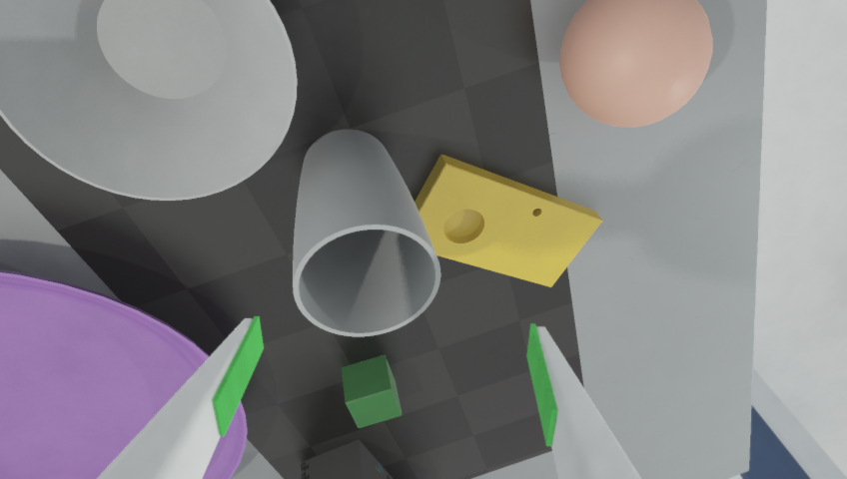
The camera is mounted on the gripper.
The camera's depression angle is 51°.
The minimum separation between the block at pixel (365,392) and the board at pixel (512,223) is 8.5 cm.
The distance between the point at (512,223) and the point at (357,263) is 9.0 cm.
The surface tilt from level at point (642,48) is 36°.
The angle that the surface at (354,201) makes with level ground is 88°.
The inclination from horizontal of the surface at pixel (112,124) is 54°.
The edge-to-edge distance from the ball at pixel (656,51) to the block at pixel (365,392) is 18.6 cm.
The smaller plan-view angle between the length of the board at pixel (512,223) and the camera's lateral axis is 27°.
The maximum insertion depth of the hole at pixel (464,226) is 0.5 cm.
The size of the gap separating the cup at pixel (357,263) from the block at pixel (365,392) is 10.9 cm.
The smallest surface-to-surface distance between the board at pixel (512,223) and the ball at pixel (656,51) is 5.3 cm.
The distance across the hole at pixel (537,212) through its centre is 0.5 cm.
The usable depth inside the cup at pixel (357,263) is 7.6 cm.
